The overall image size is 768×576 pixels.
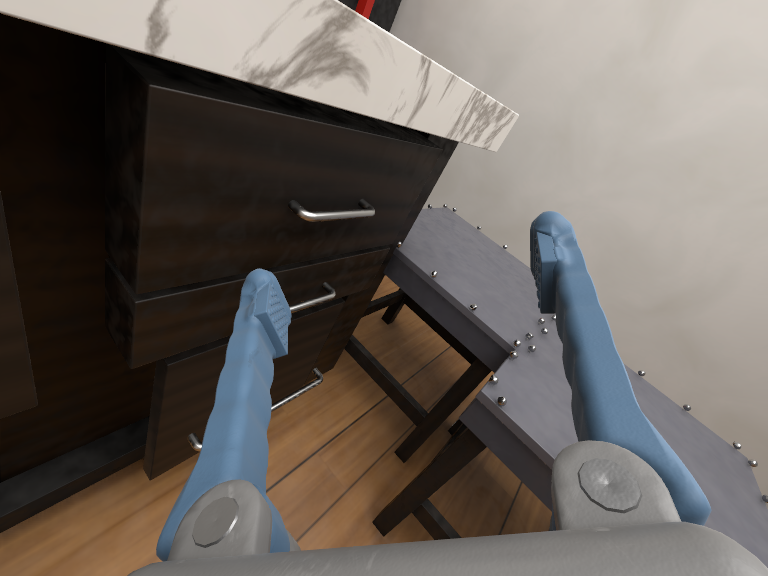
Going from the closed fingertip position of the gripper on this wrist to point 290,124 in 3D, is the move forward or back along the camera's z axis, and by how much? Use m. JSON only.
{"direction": "forward", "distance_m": 0.164}

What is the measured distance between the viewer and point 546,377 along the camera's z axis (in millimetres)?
706

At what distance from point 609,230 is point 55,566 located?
7.078ft

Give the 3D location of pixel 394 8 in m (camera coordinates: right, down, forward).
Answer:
(0.061, -1.633, 2.016)

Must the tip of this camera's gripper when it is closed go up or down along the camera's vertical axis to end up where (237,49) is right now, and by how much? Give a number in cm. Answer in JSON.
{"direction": "up", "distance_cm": 16.6}

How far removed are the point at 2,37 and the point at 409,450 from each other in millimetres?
1096

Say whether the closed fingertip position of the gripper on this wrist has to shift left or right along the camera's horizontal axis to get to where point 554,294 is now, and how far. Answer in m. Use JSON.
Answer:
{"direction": "right", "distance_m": 0.058}

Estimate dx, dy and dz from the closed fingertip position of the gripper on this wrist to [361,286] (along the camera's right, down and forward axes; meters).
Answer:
(-0.056, 0.007, 0.544)

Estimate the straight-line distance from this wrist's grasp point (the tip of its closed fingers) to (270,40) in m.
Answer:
0.224

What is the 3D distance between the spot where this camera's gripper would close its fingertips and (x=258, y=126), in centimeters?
23.4

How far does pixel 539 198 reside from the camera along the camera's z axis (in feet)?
6.083

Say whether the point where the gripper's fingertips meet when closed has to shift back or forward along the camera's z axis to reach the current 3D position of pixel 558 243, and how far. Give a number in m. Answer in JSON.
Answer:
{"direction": "back", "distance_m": 0.037}

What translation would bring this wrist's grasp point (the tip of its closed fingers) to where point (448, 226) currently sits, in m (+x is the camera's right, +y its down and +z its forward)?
(0.211, -0.199, 0.997)

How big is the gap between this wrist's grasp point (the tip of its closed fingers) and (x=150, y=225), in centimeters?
25.6

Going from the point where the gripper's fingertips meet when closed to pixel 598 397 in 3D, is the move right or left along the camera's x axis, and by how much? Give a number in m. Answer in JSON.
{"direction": "right", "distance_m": 0.040}

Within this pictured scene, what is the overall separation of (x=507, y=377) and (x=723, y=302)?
1529 millimetres

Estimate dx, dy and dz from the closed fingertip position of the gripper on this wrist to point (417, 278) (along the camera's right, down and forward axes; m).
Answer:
(0.074, -0.014, 0.678)

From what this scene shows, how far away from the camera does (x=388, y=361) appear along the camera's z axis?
4.523ft

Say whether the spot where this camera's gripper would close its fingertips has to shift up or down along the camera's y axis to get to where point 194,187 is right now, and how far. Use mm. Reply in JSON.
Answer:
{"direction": "up", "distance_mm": 81}

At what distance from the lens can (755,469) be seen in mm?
1568
